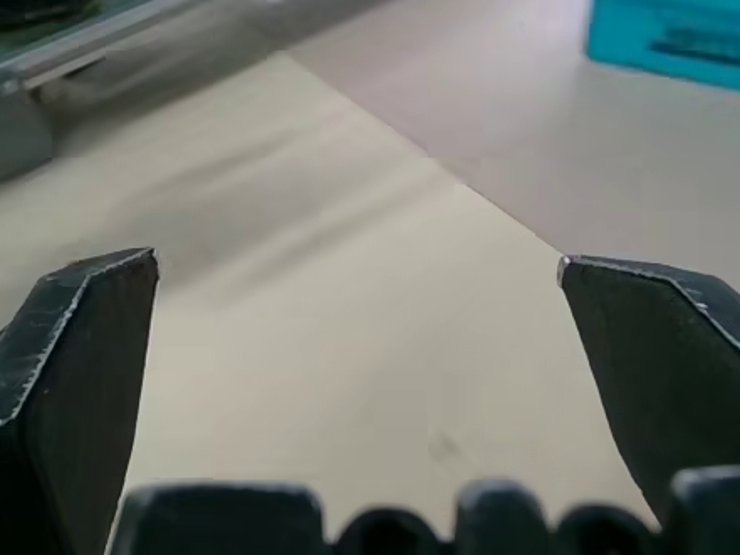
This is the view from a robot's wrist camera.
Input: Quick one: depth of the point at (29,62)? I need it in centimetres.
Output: The point at (29,62) is at a depth of 36.2 centimetres.
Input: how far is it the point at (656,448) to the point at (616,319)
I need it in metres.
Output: The distance of the point at (656,448) from the point at (616,319) is about 0.017 metres.
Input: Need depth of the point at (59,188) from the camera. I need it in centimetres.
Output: The point at (59,188) lies at roughly 38.4 centimetres from the camera.
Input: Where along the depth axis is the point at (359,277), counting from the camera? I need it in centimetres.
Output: The point at (359,277) has a depth from the camera of 32.1 centimetres.
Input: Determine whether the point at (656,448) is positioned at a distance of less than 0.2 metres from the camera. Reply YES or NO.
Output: YES.
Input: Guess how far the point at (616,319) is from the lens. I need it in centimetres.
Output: The distance from the camera to the point at (616,319) is 9.2 centimetres.
